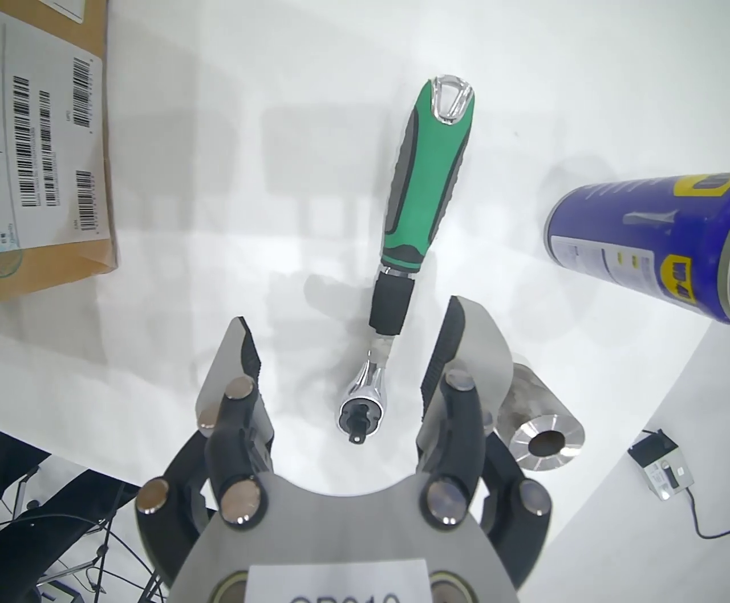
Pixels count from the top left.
Prompt: Q: distance between the short metal cylinder at x=538, y=420 and the point at x=590, y=204? Tell me briefly.
Response: Around 10.3 cm.

Prompt: Tell me which of the point at x=590, y=204 and the blue spray can at x=644, y=239 sits nearer to the lens. Tell me briefly.
Response: The blue spray can at x=644, y=239 is nearer the lens.

Prompt: Estimate depth: the short metal cylinder at x=538, y=420. Tell me briefly.
Response: I'd say 13.0 cm.

Prompt: depth of the green handle at x=426, y=176
Tell me briefly.
Response: That's 12.1 cm.

Prompt: What's the range from the camera to the point at x=501, y=433? Tell me briefly.
Response: Estimated at 14.5 cm.

Prompt: In terms of depth, which comes first from the camera: the point at x=641, y=340 or the point at x=601, y=143? Tell me briefly.
Response: The point at x=601, y=143, by the look of it.

Prompt: At what distance from the camera does the point at x=628, y=146 appear? Tell me briefly.
Response: Roughly 12.8 cm from the viewpoint.

